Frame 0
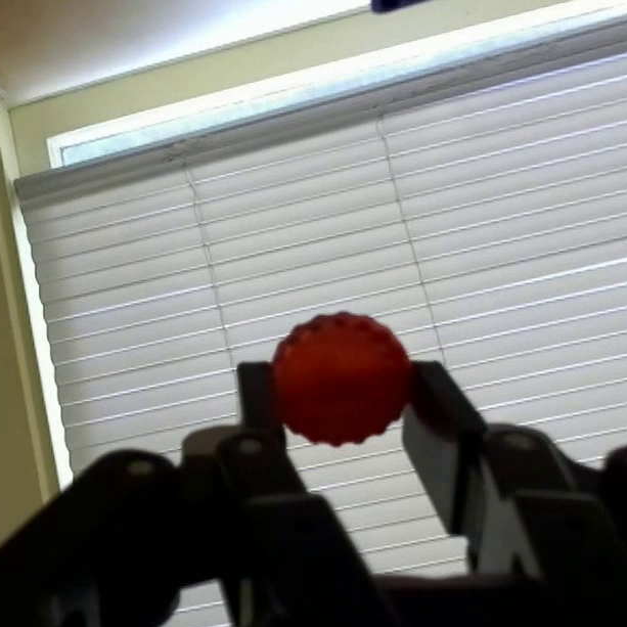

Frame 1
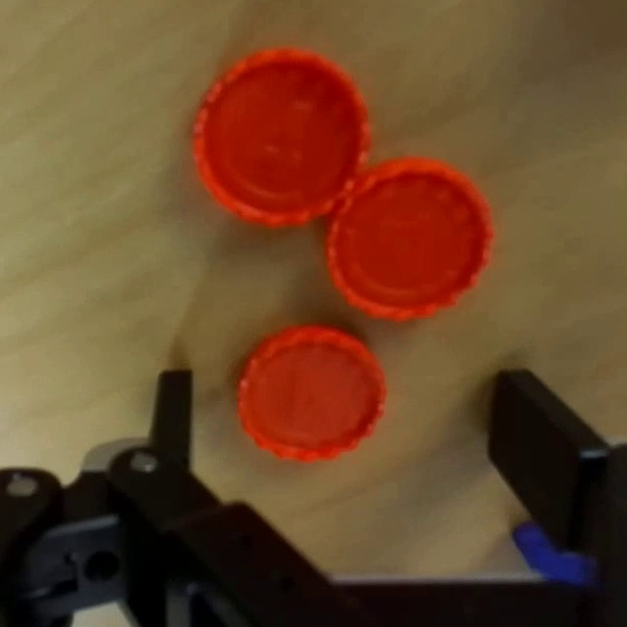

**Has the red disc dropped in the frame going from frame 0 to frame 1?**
no

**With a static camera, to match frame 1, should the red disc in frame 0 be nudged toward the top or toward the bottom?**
toward the top

